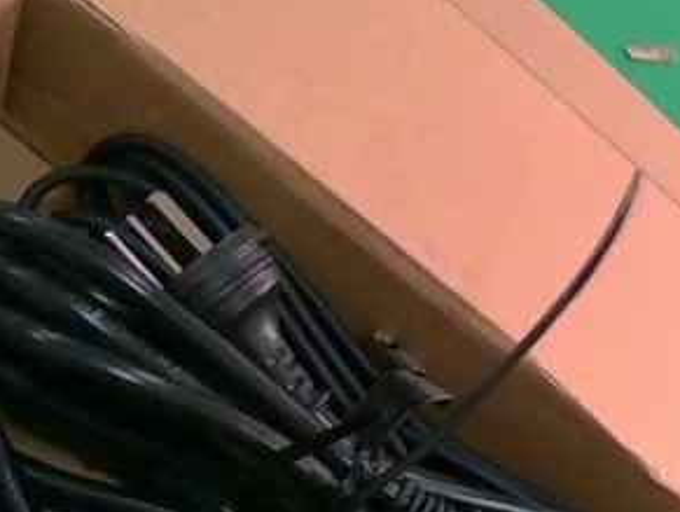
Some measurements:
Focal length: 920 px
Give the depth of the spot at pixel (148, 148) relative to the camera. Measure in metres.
0.236
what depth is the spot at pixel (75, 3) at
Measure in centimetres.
22.7
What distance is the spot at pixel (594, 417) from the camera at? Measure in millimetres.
236
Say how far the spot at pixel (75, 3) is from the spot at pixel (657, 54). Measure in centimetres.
30.0
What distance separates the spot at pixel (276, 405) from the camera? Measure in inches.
7.9
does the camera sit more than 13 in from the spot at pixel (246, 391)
No
